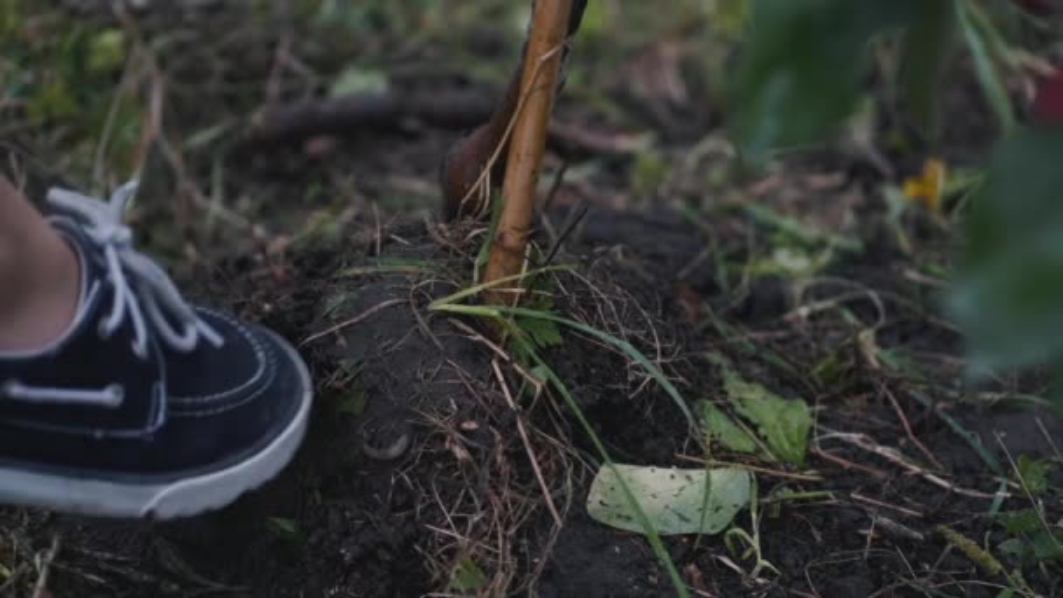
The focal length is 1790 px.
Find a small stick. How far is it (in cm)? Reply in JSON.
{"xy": [904, 462], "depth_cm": 115.2}
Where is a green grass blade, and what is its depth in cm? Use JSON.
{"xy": [586, 331], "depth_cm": 108.4}
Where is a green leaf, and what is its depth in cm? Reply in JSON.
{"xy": [670, 497], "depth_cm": 106.2}
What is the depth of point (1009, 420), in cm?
119.7
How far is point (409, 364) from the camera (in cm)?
106.4
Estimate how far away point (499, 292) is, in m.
1.067
